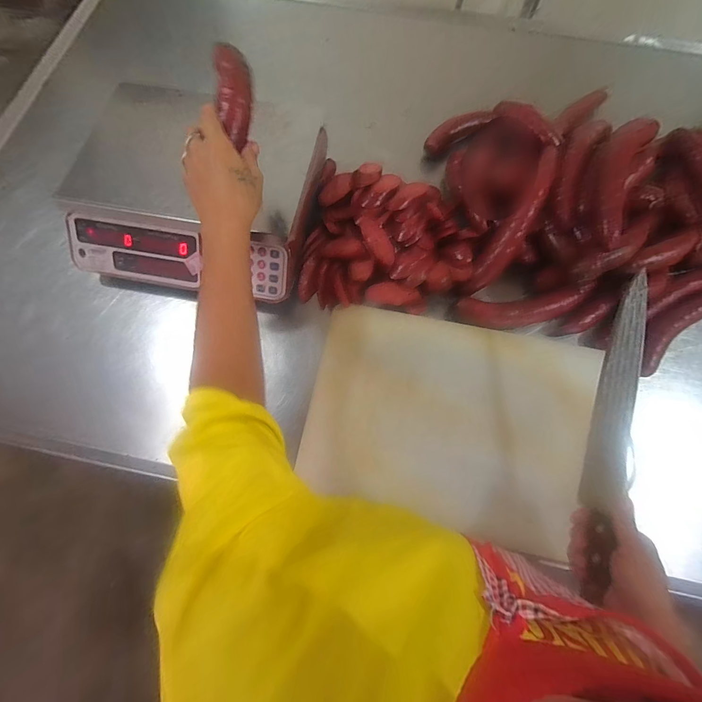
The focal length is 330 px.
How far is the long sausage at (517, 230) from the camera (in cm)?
50.1
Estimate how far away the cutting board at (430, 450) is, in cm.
45.8
